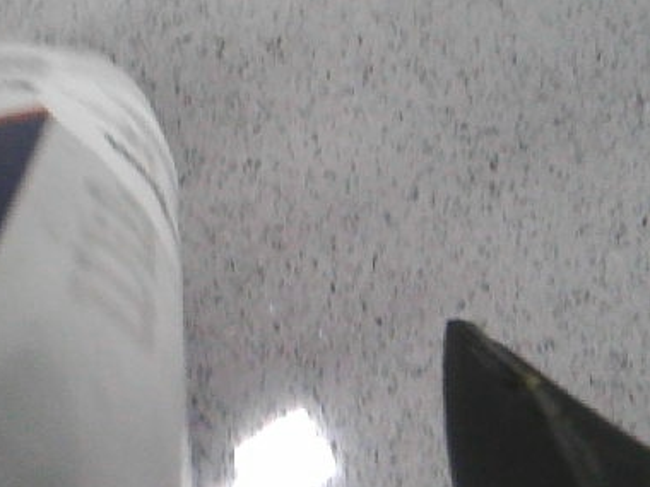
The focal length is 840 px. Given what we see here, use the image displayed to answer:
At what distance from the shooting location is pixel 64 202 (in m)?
0.153

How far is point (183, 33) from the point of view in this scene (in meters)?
0.287

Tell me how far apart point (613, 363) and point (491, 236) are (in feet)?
0.200

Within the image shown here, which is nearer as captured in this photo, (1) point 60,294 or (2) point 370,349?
(1) point 60,294

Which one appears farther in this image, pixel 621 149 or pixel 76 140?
pixel 621 149

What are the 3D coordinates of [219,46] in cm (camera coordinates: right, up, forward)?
(-3.7, 6.9, 28.9)

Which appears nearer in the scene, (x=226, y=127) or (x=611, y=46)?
(x=226, y=127)

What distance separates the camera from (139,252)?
0.556 ft

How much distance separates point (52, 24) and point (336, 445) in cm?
16.9

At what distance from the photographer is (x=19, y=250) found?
130 millimetres

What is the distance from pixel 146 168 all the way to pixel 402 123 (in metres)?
0.120

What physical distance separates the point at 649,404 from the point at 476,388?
0.224 meters

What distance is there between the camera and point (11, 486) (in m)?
0.095

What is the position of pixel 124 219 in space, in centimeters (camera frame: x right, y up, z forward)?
(-4.2, 0.5, 17.1)

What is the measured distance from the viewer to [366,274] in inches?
11.37

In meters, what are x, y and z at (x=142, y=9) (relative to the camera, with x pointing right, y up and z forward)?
(-0.063, 0.082, 0.285)

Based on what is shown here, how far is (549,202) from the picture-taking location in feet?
1.025

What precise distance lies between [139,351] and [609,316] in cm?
21.4

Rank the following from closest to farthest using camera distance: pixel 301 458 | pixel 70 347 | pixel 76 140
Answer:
1. pixel 70 347
2. pixel 76 140
3. pixel 301 458

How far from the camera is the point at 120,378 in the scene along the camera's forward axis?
0.130 meters

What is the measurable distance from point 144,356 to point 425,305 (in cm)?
16.1

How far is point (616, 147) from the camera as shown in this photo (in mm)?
324

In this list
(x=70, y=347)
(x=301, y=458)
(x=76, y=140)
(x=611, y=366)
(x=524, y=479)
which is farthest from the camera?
(x=611, y=366)
